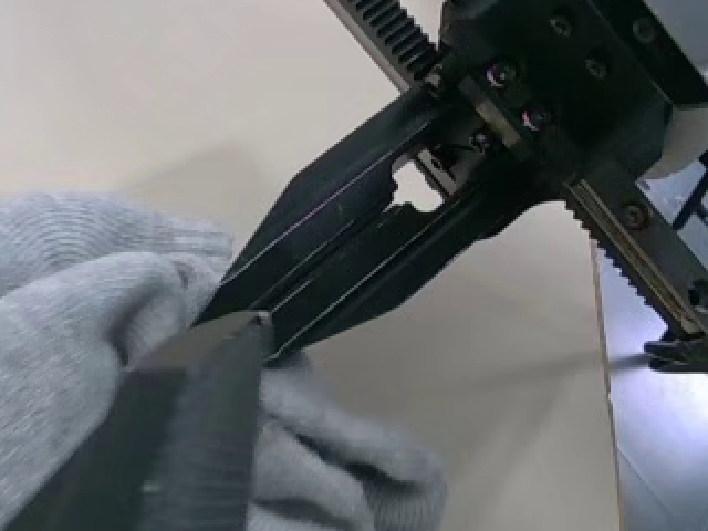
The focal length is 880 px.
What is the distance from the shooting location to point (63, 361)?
0.443 ft

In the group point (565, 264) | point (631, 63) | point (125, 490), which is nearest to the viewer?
point (125, 490)

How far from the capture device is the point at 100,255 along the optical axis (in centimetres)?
15.8

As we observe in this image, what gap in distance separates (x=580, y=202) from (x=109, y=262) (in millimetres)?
82

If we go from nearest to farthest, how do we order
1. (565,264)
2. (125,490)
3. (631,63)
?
(125,490), (631,63), (565,264)

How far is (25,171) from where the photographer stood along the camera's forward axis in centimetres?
16.6

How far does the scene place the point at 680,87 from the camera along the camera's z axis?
0.123 metres

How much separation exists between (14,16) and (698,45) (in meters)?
0.147

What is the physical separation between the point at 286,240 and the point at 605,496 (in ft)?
0.432

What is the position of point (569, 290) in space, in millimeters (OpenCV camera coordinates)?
(67, 8, 266)

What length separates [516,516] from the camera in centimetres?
20.3

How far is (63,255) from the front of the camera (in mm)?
154

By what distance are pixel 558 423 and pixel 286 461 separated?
11.1 centimetres

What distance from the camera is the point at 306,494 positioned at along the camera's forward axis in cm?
14.6

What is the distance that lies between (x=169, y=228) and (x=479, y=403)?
0.295 ft

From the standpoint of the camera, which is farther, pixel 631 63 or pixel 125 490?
pixel 631 63

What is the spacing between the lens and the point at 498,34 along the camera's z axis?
0.452 feet

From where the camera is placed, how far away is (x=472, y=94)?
146 mm

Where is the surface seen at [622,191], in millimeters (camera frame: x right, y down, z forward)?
(47, -13, 151)

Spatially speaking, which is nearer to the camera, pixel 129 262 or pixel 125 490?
pixel 125 490

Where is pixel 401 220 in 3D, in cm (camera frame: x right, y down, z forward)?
(0.8, -0.8, 14.8)

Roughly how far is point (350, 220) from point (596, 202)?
0.044 meters

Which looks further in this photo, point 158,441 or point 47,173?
point 47,173
